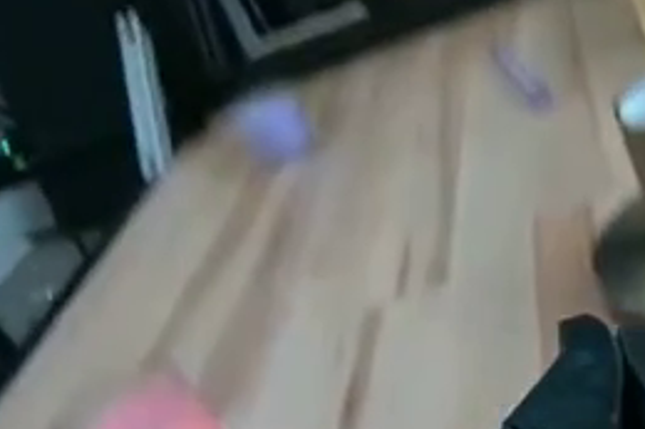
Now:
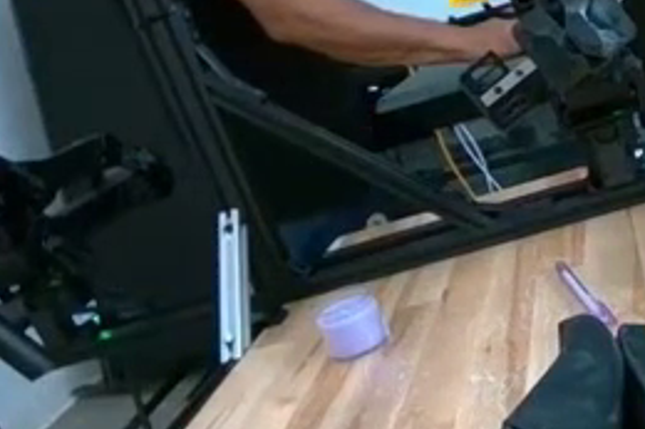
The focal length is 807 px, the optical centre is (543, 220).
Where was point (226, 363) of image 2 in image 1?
[149, 179]
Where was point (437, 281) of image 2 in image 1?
[366, 77]
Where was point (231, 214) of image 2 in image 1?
[130, 18]
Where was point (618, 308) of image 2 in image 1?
[558, 84]
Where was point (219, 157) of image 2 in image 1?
out of view
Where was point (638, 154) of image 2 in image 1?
out of view
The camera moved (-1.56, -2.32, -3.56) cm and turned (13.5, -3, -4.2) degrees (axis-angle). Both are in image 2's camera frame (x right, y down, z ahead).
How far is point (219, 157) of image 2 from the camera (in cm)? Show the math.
Match in image 1: out of view, so can't triangulate
Estimated depth ≈ 76.3 cm
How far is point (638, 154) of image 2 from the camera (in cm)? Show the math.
Match in image 1: out of view, so can't triangulate
Estimated depth ≈ 78.6 cm
